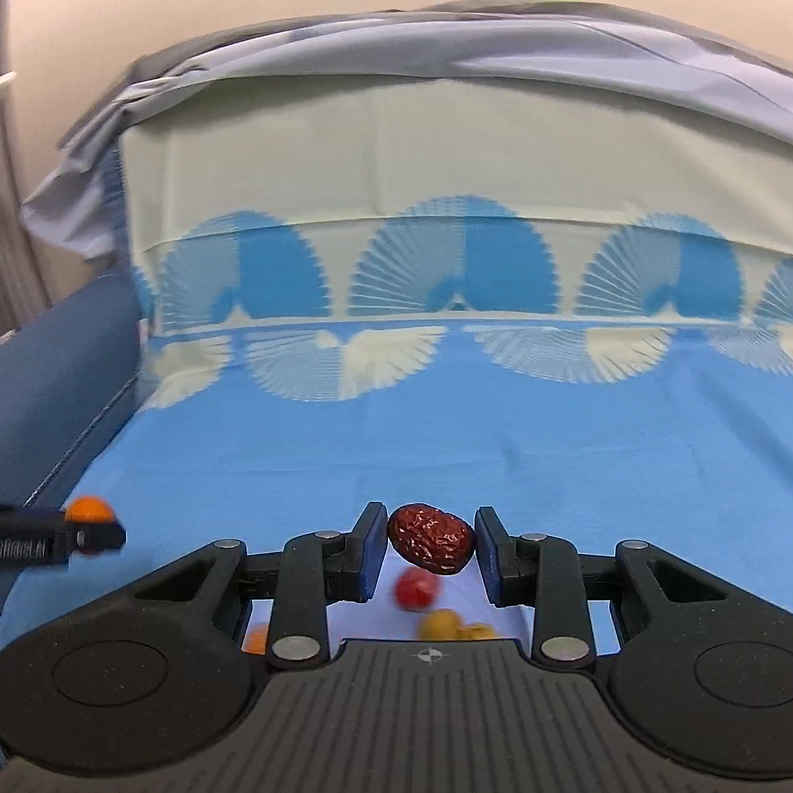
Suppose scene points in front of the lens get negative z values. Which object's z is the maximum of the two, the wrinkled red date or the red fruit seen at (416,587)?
the wrinkled red date
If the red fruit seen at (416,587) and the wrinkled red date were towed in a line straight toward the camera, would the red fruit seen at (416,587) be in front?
no
